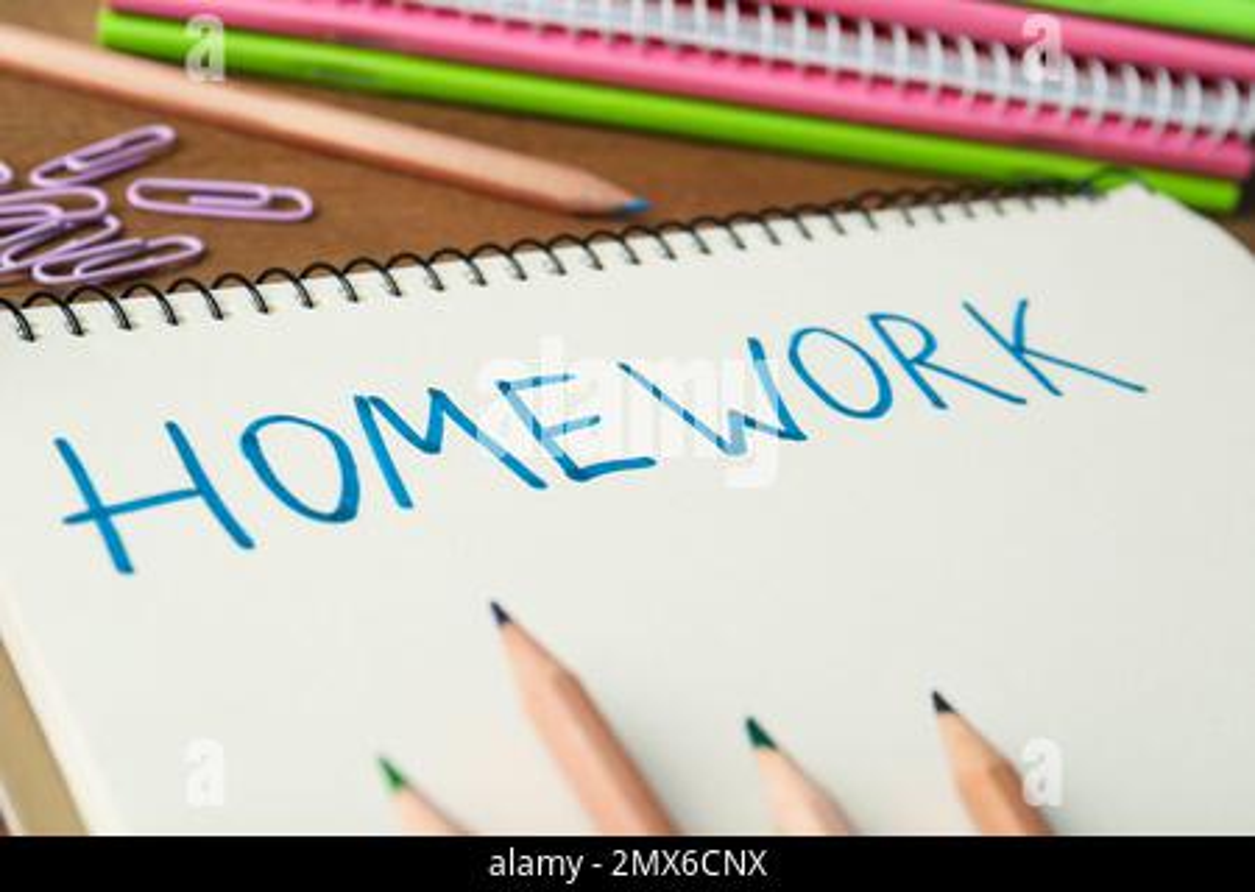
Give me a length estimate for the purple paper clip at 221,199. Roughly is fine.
3 cm
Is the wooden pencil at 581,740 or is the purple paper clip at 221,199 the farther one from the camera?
the purple paper clip
